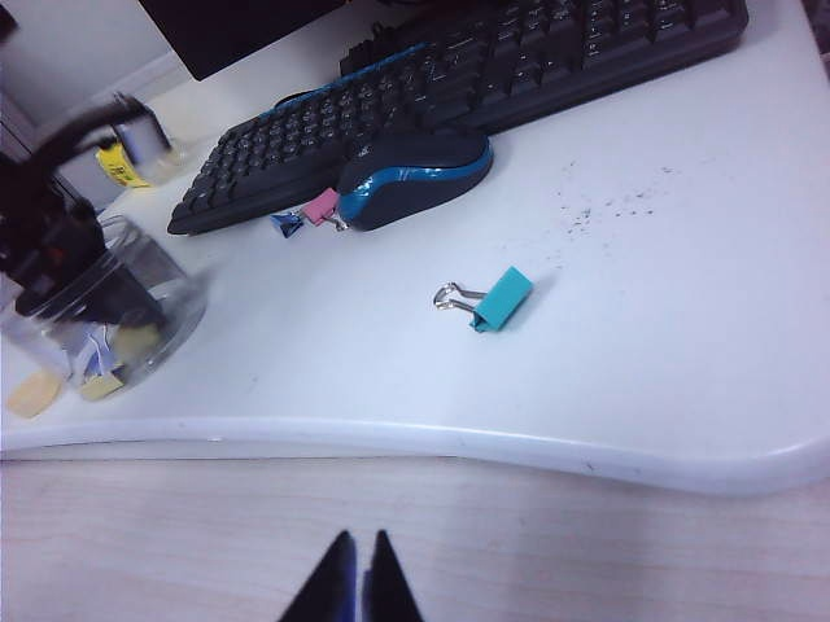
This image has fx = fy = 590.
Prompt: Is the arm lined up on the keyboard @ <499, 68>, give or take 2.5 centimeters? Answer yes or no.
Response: no

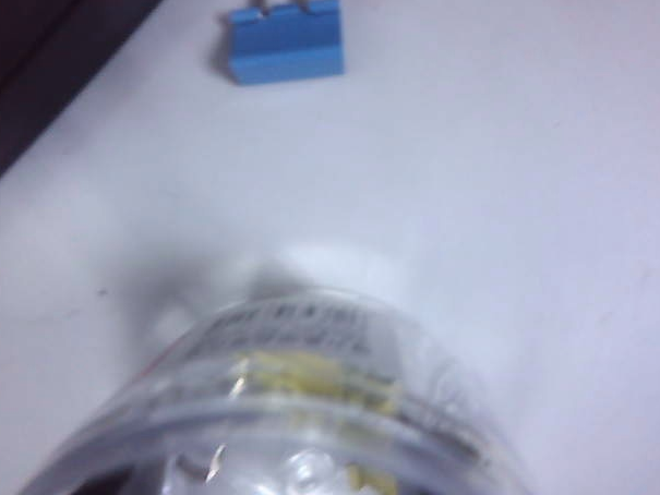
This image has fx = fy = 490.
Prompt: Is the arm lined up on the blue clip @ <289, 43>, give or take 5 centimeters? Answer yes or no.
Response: no

